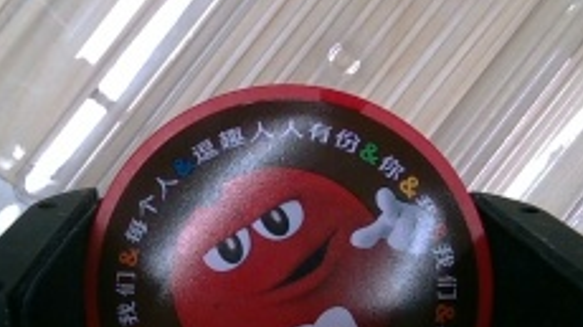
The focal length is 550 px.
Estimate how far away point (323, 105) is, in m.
0.087
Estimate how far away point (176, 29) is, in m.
0.228
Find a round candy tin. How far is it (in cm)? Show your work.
Pixel: (287, 287)
Endpoints: (87, 288), (490, 288)
Size in pixels = 490 - 87 = 403 px
True size ~ 6.6 cm
Depth = focal length * true size / size in pixels = 550 * 6.6 / 403 = 9.0 cm
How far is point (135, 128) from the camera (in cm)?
22.8
